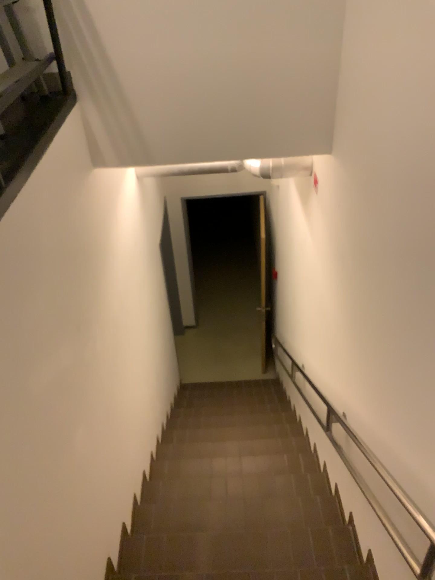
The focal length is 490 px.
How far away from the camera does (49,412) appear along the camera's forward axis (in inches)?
63.9

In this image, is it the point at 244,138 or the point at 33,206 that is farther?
the point at 244,138

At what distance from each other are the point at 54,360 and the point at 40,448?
0.31m

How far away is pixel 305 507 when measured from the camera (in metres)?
2.71

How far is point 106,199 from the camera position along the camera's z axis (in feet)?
9.00

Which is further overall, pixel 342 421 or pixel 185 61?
pixel 342 421

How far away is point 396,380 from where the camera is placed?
65.9 inches

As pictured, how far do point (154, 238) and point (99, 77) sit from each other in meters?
2.42

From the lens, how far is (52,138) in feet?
5.97

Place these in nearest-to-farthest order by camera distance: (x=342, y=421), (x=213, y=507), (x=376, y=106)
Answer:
(x=376, y=106), (x=342, y=421), (x=213, y=507)

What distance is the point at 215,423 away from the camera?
13.9 feet

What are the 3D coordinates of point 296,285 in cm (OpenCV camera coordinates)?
(64, 1, 390)

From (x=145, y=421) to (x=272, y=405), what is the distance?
1.73 meters

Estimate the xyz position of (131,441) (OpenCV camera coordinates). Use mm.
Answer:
(-506, 939, 2896)

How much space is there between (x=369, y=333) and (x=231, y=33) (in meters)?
1.40

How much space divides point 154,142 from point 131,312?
1.25 m

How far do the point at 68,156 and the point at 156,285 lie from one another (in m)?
2.57

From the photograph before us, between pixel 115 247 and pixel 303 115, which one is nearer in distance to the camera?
pixel 303 115

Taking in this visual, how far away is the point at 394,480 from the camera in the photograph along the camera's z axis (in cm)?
175

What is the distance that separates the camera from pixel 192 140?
2.38m

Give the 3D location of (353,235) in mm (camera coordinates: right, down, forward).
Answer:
(597, -210, 2125)

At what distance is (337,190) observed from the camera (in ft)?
7.71

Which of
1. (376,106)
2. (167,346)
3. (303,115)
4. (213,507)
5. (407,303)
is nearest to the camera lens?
(407,303)
